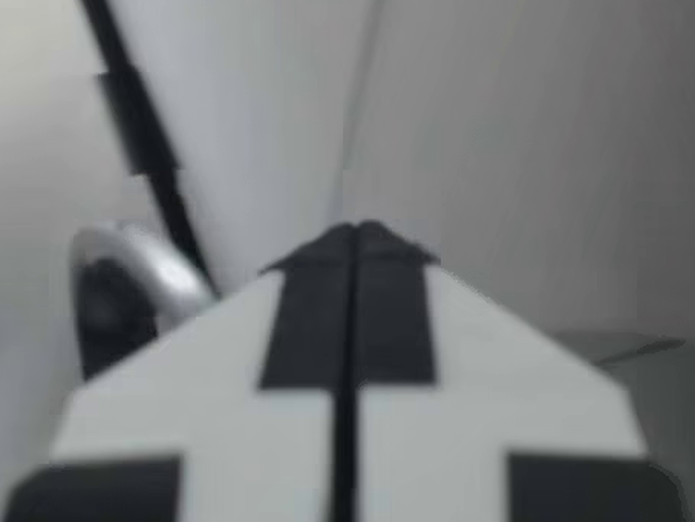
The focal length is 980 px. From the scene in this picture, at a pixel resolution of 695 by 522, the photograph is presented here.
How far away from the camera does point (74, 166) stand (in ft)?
2.54

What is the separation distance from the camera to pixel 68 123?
0.76m

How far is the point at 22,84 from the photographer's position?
75.0 centimetres

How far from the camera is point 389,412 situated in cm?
7.1

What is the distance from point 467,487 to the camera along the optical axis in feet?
0.21

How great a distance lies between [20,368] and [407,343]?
0.78 m

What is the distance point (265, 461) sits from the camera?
66 millimetres

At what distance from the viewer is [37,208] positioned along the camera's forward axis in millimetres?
778

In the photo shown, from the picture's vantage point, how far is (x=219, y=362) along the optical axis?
7.7 cm

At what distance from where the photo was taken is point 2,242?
2.558 ft

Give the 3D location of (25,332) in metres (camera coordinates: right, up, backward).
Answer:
(-0.266, -0.059, -0.802)

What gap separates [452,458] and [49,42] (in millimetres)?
742

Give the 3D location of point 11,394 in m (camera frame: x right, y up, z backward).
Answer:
(-0.281, -0.112, -0.813)

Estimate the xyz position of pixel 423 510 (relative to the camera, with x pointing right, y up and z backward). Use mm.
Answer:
(5, -16, -62)
